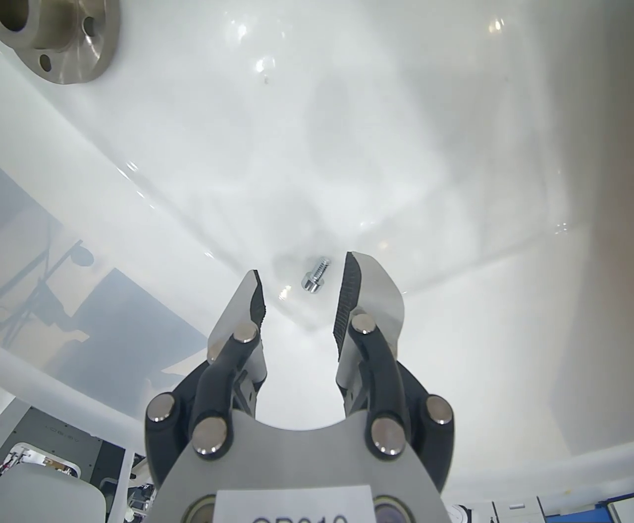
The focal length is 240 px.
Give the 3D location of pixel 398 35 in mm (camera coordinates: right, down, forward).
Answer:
(35, -87, 82)

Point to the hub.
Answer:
[59, 35]

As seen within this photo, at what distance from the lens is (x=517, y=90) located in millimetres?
85

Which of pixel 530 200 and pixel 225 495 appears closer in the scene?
pixel 225 495

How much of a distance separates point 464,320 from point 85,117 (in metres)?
0.264

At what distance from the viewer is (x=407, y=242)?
135 millimetres

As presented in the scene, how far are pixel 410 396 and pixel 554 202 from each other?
0.413ft

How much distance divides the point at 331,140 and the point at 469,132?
6.1 centimetres

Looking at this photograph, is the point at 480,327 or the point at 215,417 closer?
the point at 215,417

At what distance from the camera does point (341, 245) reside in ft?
0.469

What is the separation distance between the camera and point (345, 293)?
10.5 cm

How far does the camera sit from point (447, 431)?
6.1cm

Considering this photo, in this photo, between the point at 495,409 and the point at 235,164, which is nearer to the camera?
the point at 235,164

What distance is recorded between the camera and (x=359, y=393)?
2.84 inches

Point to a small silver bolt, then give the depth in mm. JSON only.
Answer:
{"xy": [314, 278], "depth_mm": 157}

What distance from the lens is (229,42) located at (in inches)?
3.57

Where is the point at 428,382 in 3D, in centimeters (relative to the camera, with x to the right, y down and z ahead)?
(11.4, 11.3, 21.9)

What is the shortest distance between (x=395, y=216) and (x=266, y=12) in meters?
0.105

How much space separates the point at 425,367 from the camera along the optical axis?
206 millimetres
